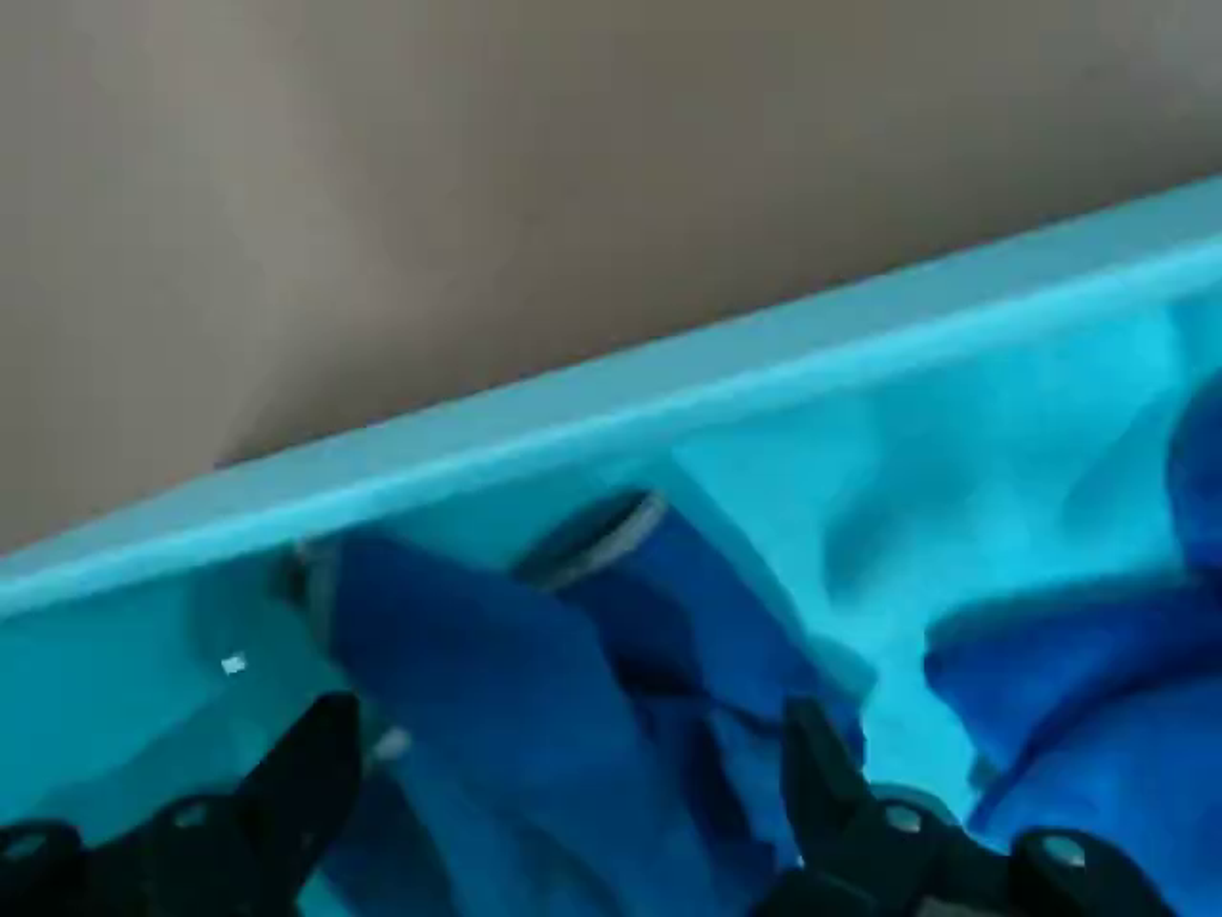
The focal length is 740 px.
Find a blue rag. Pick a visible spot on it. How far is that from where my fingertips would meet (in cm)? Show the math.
Where the fingertips would meet: pixel (575, 709), depth ≈ 15.6 cm
Blue rag: pixel (592, 711), depth ≈ 15.1 cm
Ahead = object depth − fingertip depth = 15.1 − 15.6 = -0.5 cm
Right of the fingertips ≈ 0.4 cm
Down from the fingertips ≈ -0.1 cm
Distance = √(ahead² + right² + down²) = √((-0.5)² + 0.4² + (-0.1)²) = 0.6 cm
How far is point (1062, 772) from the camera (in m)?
0.15
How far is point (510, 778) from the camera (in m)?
0.15
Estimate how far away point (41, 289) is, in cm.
16.6
